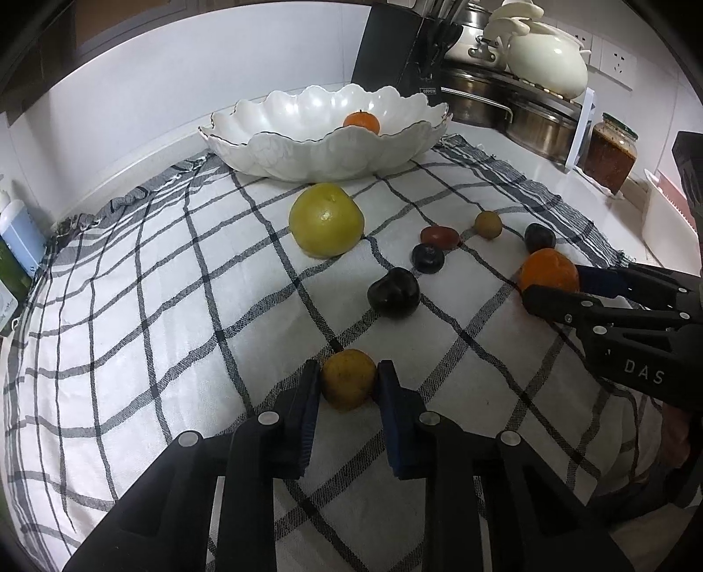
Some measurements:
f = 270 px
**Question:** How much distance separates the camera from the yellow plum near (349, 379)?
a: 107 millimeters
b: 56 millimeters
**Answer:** a: 107 millimeters

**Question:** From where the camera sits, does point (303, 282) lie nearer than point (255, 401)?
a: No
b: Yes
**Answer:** a: No

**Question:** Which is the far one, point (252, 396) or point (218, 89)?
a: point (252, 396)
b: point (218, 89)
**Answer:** b: point (218, 89)

